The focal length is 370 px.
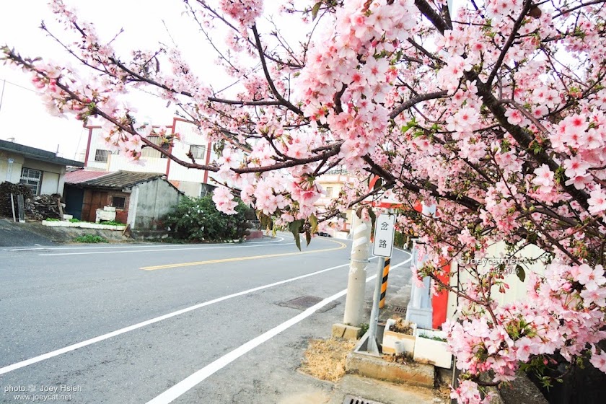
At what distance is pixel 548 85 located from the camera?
293cm

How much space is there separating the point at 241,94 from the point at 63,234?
14761mm

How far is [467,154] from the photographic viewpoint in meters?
2.40

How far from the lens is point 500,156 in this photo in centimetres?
214

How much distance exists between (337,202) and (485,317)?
1.50m

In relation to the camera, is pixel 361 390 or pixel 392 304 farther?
pixel 392 304

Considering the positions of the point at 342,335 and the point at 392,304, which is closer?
the point at 342,335

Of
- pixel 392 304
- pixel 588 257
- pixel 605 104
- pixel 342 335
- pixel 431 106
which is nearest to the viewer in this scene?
pixel 588 257

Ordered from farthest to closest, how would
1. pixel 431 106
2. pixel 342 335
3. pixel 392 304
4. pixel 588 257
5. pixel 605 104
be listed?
pixel 392 304 > pixel 342 335 > pixel 431 106 > pixel 605 104 > pixel 588 257

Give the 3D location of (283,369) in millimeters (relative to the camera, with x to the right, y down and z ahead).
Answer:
(-228, 2001, 4387)

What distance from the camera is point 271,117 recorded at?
3623 millimetres

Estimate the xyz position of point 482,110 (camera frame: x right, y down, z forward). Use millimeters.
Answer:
(1011, -519, 2074)

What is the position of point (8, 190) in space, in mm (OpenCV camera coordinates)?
(-13061, -528, 16297)

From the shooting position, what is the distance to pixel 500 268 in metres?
2.32

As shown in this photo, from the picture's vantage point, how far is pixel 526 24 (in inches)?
93.4

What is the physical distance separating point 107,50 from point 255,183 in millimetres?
2576

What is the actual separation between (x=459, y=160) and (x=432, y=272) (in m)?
0.85

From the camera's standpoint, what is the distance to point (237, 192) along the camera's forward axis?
2.06m

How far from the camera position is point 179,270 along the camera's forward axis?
10.3m

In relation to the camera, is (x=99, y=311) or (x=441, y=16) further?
(x=99, y=311)

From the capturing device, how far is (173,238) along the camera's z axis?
21219 millimetres

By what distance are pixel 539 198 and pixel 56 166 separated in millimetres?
22454

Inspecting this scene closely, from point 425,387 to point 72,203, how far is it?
23.4 m
